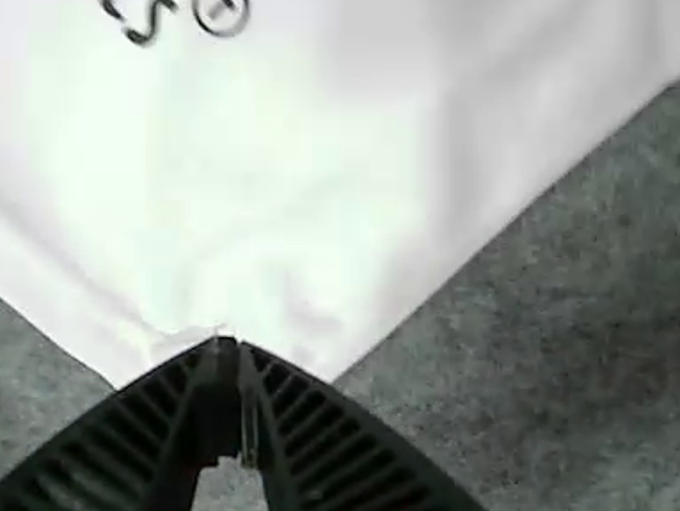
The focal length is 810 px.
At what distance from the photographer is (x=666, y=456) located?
9.27 inches

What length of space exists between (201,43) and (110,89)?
0.078ft

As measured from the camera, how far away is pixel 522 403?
22.5 centimetres

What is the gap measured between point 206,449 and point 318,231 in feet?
0.293

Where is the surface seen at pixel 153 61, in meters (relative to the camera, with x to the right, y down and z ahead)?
(-0.042, -0.044, 0.178)

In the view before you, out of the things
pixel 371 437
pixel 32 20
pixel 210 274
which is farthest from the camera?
pixel 210 274

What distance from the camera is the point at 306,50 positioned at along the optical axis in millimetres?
179

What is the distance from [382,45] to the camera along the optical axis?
7.09 inches

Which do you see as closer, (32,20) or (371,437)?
(371,437)

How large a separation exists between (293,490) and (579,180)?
128 millimetres

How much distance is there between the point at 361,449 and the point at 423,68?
105 millimetres

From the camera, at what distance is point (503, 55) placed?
18.4cm

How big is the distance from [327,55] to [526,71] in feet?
0.148

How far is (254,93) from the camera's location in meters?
0.183

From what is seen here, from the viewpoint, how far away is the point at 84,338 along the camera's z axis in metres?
0.208

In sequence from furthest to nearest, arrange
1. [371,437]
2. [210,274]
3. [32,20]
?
[210,274] > [32,20] > [371,437]

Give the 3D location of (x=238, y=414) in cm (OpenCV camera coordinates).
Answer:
(-1.5, 2.3, 11.9)

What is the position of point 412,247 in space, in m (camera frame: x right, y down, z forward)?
(0.018, -0.002, 0.203)

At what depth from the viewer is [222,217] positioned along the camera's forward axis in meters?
0.196

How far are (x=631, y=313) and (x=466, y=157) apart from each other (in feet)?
0.204

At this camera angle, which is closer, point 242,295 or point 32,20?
point 32,20

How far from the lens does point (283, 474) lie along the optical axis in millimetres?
99

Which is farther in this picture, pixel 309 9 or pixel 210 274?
pixel 210 274
